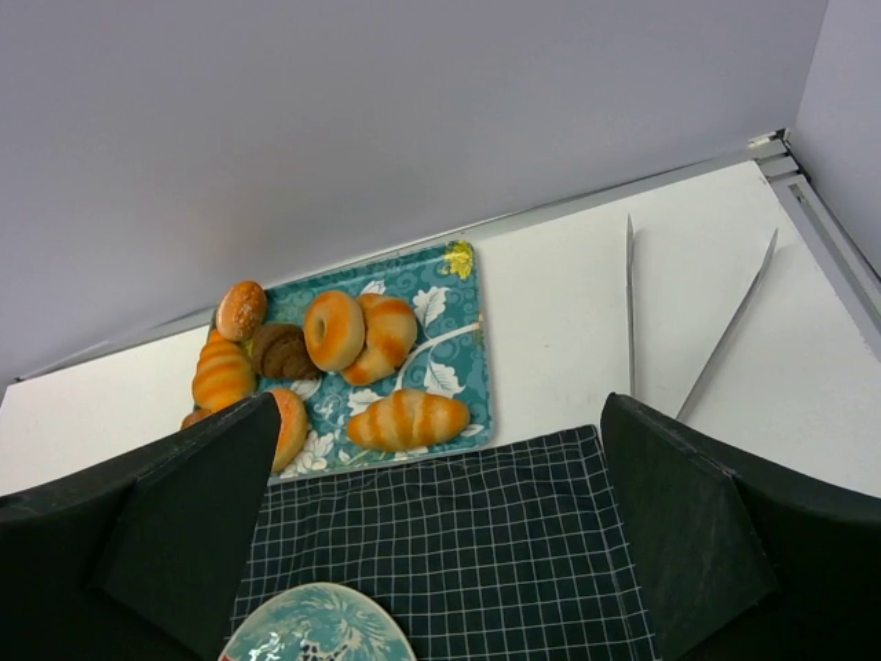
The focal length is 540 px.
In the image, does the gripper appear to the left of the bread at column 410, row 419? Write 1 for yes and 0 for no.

0

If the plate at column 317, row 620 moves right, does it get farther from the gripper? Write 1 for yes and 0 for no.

0

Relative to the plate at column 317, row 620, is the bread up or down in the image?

Up.

